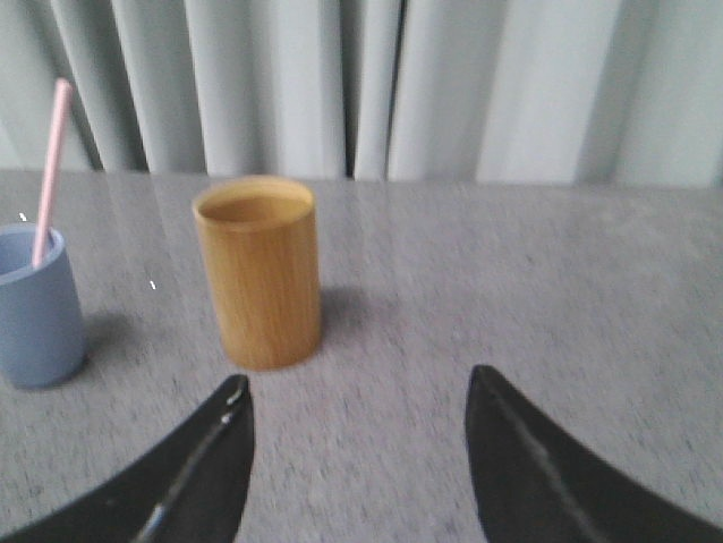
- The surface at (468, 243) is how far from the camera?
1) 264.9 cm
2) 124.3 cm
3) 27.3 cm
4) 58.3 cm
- 4
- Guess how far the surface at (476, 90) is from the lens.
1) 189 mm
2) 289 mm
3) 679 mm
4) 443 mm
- 3
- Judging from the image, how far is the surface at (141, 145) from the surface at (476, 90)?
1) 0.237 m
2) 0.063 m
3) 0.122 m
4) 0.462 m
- 4
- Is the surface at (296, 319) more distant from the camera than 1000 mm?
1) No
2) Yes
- 1
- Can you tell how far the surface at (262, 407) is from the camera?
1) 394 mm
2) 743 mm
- 1
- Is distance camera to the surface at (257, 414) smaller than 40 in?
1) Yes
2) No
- 1
